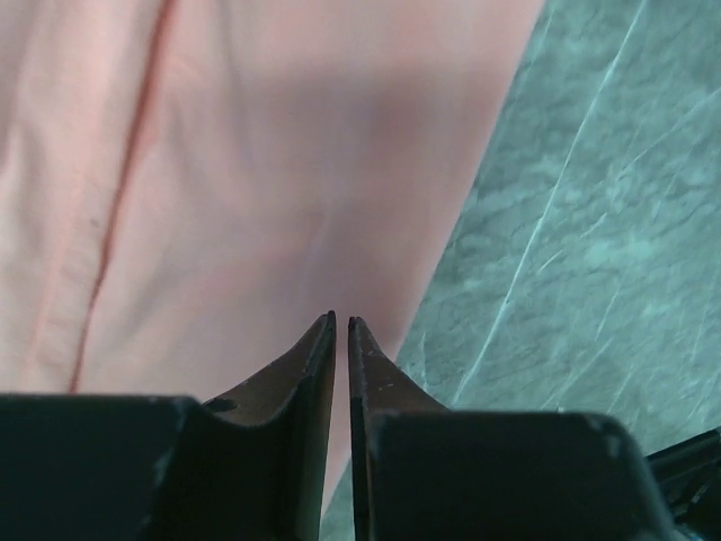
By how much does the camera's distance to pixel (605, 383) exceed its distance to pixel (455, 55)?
4.4 inches
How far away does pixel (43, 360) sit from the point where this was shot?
5.6 inches
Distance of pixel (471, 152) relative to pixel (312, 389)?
4.9 inches
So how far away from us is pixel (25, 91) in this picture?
4.6 inches
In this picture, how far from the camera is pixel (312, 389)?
3.4 inches
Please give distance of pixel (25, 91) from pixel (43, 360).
3.2 inches
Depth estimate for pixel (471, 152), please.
6.8 inches
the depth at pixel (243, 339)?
6.6 inches
